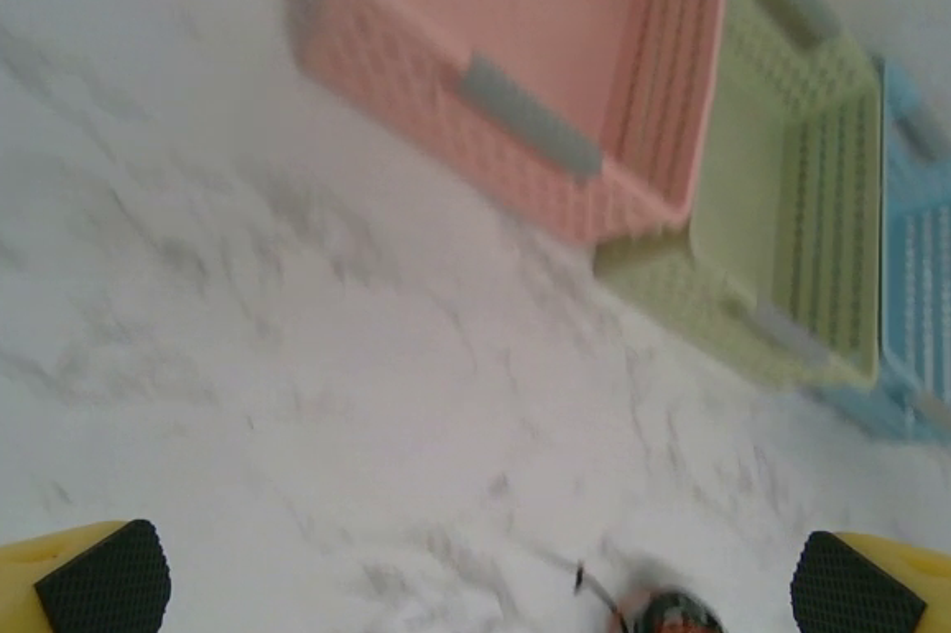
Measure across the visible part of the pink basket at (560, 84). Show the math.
True size ~ 19.8 cm
Edge pixels: (359, 106), (709, 106)
Size in pixels = 709 - 359 = 350 px
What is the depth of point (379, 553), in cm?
29.7
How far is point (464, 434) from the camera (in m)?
0.336
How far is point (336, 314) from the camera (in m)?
0.305
